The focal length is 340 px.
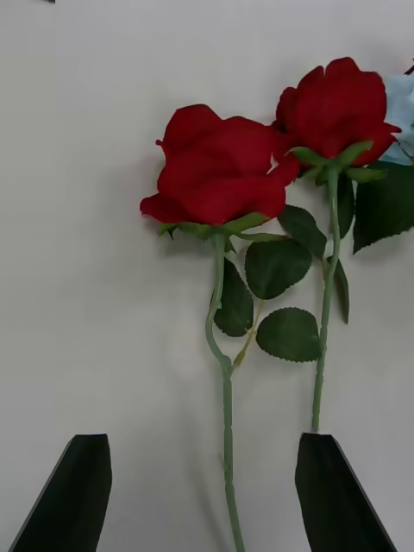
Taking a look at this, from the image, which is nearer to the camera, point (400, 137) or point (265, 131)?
point (265, 131)

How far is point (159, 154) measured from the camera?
0.221 metres

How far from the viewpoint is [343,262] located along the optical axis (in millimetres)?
288

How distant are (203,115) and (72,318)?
13.2cm

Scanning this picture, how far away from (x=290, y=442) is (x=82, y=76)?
0.926 ft

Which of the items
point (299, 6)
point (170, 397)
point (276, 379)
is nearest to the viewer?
point (170, 397)

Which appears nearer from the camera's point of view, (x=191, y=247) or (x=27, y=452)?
(x=27, y=452)

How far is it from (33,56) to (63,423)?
0.207 metres

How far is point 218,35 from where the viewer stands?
252mm

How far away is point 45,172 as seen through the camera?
189 millimetres

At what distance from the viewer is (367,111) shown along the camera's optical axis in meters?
0.221

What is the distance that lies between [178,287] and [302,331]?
0.269ft

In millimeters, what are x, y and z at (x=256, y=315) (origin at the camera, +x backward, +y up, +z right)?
(-242, -28, 37)

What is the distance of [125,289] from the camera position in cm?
20.3

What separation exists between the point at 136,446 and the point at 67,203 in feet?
0.479

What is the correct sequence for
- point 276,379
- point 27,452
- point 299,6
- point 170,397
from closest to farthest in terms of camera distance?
1. point 27,452
2. point 170,397
3. point 276,379
4. point 299,6

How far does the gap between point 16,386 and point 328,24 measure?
1.263 feet

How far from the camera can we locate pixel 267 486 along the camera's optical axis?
0.233m

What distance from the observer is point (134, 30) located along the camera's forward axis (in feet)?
0.728

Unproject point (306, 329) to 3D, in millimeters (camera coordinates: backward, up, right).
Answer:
(-207, -33, 62)

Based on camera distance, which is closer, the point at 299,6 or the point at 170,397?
the point at 170,397

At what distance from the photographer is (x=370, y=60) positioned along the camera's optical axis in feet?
1.096

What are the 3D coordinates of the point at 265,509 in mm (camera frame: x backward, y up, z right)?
(-231, -161, 41)
